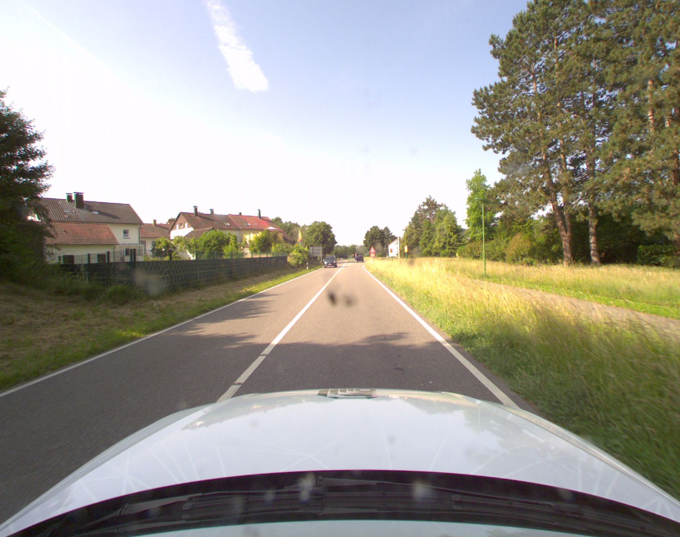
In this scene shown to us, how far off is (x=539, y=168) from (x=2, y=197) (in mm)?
30181

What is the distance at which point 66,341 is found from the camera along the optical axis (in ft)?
24.7

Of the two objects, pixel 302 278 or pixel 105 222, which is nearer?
pixel 302 278

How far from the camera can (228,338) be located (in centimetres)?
710

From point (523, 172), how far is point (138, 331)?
24.9 m

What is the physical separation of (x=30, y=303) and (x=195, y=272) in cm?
728

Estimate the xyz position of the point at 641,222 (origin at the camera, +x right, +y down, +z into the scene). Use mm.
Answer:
(17106, -2590, 19961)

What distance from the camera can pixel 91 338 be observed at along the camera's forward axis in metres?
7.94

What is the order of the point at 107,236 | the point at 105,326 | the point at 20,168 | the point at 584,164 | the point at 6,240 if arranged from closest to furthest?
the point at 105,326
the point at 6,240
the point at 20,168
the point at 584,164
the point at 107,236

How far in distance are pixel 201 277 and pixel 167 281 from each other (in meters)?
3.22

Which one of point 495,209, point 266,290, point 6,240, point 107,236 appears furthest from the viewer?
point 107,236

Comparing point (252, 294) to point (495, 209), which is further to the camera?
point (495, 209)

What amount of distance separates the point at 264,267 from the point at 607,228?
29.4 meters

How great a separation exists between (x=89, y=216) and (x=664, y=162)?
64.1 m

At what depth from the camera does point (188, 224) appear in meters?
69.0

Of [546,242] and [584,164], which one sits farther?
[546,242]

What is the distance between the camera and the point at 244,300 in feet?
46.6

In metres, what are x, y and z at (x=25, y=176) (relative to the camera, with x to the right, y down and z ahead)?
(-12.05, -3.48, 13.57)

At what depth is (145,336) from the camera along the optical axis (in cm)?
813

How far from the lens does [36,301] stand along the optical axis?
1067 cm

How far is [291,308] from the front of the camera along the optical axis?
435 inches

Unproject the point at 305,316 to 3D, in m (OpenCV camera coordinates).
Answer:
(-0.87, 1.21, 9.17)

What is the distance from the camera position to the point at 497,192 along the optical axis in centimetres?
2763
